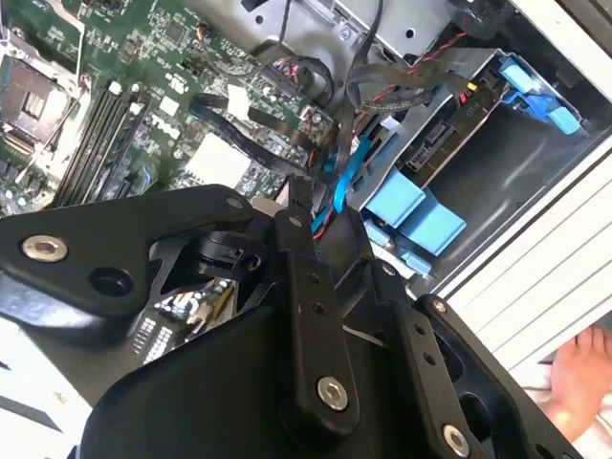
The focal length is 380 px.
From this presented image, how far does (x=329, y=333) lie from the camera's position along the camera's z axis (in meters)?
0.077

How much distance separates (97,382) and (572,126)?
0.216 m

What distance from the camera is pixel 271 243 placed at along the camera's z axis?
108mm

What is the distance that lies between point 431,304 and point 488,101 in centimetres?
12.2

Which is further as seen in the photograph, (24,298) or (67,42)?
(67,42)

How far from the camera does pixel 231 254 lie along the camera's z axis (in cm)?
10.8

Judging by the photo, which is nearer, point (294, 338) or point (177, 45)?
point (294, 338)

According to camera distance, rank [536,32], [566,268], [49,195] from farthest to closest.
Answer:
[566,268] > [49,195] > [536,32]

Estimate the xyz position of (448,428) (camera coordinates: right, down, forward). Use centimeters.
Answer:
(2.6, 3.6, 6.7)

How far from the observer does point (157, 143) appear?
333 mm

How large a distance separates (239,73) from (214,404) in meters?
0.293

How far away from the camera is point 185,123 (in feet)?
1.065

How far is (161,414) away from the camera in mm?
56

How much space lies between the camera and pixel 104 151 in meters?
0.320

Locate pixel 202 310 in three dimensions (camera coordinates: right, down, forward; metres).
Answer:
(-0.109, 0.086, 0.400)

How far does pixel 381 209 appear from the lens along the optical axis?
21.0 centimetres

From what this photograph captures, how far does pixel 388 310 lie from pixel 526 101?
0.174 meters

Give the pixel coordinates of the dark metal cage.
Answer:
(470, 161)
